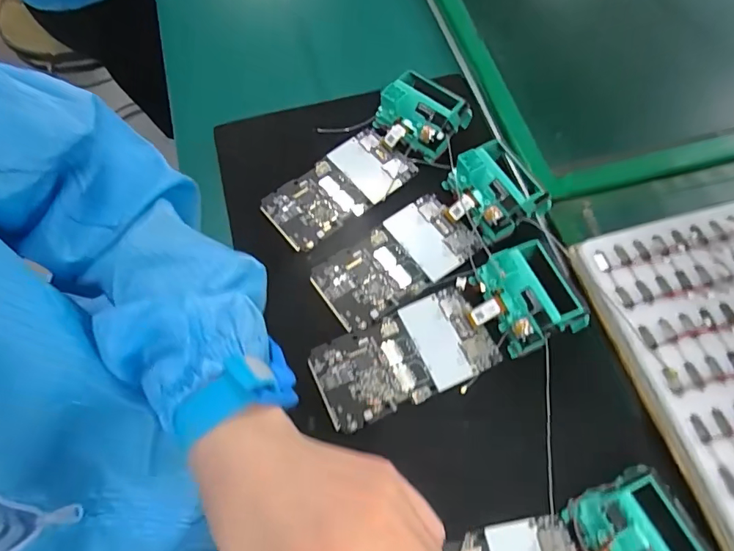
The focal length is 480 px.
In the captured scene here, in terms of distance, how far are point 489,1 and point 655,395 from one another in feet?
1.837

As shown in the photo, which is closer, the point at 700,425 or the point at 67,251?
the point at 67,251

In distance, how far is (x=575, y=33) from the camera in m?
0.734

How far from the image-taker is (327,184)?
427 mm

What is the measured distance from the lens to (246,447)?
0.220m

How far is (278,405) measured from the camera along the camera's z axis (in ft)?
0.821

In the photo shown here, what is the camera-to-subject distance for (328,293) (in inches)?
15.00

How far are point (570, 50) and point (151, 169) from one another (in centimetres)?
70.3

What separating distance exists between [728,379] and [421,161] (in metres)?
0.274

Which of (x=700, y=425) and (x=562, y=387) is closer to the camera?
(x=700, y=425)

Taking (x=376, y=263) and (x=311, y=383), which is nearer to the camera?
(x=311, y=383)

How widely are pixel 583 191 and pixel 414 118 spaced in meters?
0.157

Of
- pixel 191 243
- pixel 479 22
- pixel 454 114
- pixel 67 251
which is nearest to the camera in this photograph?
pixel 67 251

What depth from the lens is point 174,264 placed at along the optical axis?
0.904 feet

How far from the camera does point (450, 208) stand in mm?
401

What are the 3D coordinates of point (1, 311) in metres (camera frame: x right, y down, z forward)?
(-0.154, 0.015, 0.197)

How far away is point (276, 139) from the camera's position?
0.451 metres

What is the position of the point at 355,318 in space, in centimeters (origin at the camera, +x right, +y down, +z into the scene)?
(-0.9, 3.3, 37.3)

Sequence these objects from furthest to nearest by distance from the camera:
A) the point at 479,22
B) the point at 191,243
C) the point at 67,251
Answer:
the point at 479,22, the point at 191,243, the point at 67,251

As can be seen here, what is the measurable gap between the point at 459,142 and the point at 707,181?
0.683ft

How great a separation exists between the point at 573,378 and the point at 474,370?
0.070 m

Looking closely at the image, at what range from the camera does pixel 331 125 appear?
0.455m

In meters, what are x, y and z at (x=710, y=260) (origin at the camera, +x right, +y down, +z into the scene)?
(0.247, -0.011, 0.359)
